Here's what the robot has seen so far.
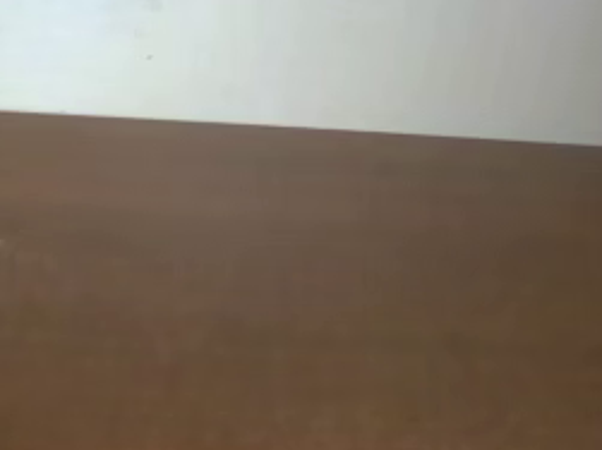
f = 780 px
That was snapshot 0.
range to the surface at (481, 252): 48.5 cm
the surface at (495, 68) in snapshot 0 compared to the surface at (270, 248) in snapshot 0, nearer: The surface at (270, 248) in snapshot 0
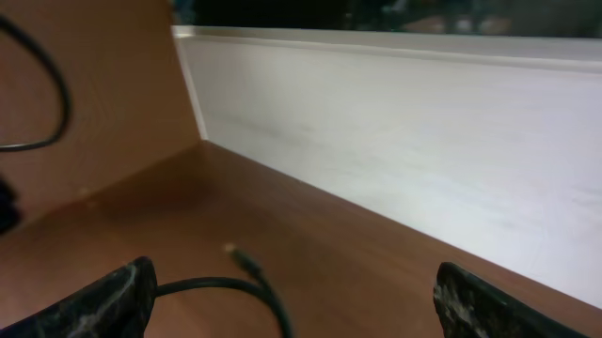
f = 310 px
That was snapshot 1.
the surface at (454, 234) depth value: 60.9 cm
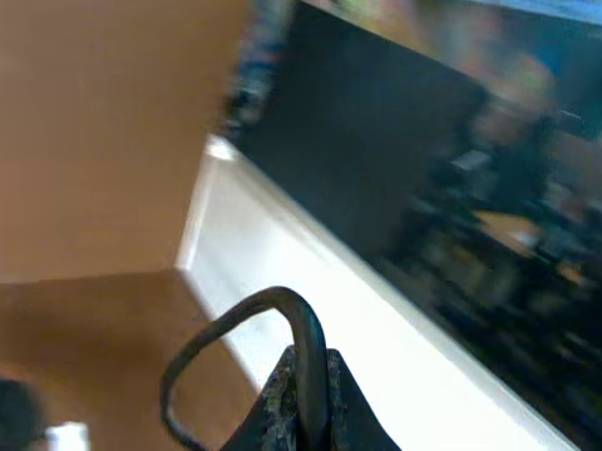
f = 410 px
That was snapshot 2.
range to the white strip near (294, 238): 80.2 cm
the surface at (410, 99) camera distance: 111.1 cm
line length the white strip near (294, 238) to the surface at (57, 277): 60.7 cm
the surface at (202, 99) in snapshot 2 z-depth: 92.9 cm
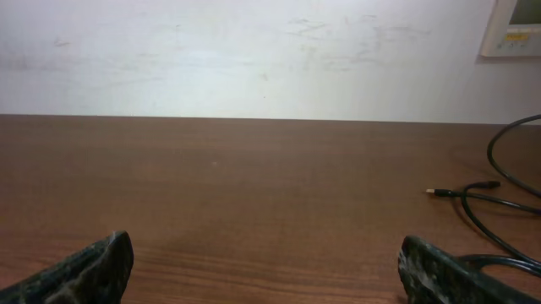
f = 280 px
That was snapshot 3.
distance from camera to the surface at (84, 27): 58.3 cm
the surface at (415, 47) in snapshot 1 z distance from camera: 50.7 cm
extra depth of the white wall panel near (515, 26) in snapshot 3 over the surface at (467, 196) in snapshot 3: 10.6 cm
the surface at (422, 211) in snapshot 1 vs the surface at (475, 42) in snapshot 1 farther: The surface at (422, 211) in snapshot 1
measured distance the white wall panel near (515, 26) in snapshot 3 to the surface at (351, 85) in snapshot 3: 29.0 cm
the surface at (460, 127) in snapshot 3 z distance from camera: 57.0 cm
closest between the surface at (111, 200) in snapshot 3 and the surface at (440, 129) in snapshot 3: The surface at (111, 200) in snapshot 3
